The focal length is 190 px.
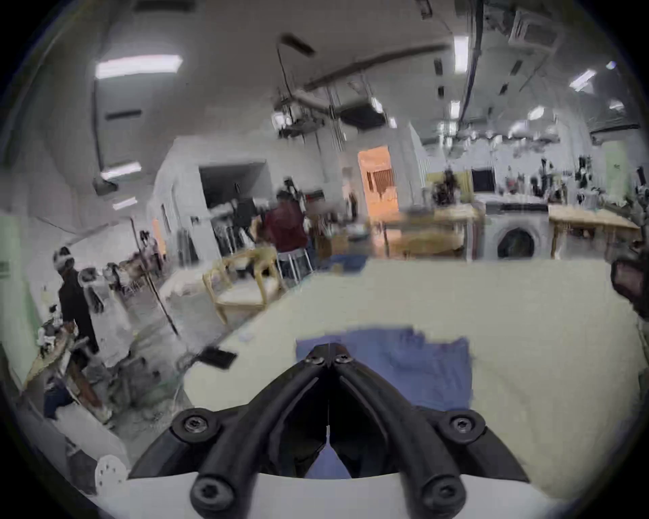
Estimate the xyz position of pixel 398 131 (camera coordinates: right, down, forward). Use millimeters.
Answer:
(2323, -4077, 4956)

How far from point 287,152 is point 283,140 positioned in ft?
1.385

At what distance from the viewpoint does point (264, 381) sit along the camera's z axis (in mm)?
447

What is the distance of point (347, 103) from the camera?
3.982 meters

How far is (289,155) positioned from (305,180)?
36.25 inches

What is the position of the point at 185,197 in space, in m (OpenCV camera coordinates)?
(-2.722, -1.232, 2.989)

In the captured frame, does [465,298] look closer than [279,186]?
Yes

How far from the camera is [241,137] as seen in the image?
3.857 meters

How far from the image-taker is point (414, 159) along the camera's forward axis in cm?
509.8

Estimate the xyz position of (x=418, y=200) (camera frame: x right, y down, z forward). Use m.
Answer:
(2.965, -1.886, 5.475)

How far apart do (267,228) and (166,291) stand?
7.535ft

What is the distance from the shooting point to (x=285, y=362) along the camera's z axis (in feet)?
1.662

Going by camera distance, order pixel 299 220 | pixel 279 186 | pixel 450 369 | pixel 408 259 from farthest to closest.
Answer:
pixel 279 186, pixel 299 220, pixel 408 259, pixel 450 369

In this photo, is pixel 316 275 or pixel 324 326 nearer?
pixel 324 326

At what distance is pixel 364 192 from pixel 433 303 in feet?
20.806

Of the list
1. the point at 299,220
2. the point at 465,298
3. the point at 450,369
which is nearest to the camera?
the point at 450,369

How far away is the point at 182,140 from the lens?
272.8cm

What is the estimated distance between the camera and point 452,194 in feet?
7.343

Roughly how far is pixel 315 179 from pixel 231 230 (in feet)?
11.075

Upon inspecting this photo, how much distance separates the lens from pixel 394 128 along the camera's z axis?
4959 mm

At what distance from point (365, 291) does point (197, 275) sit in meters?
3.176

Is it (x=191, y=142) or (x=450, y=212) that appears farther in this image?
(x=191, y=142)

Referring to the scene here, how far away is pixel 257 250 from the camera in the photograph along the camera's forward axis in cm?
157.9
